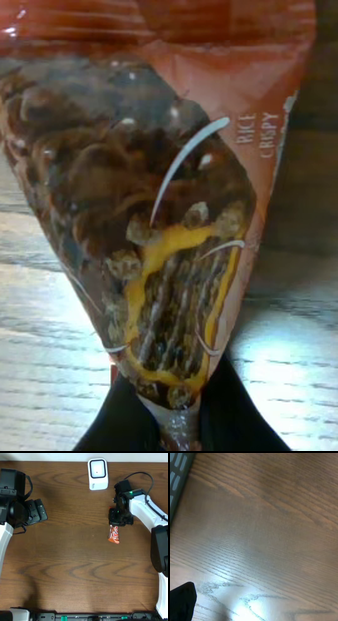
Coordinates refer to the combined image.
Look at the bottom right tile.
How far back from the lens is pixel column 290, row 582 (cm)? 34.1 cm.
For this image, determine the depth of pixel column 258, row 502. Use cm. 32.7 cm.
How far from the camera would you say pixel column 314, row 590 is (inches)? 13.5 in.
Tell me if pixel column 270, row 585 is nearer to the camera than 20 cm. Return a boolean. False
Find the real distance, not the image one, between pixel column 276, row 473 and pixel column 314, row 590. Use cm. 27.9 cm.
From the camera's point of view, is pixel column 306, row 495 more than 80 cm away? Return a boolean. False
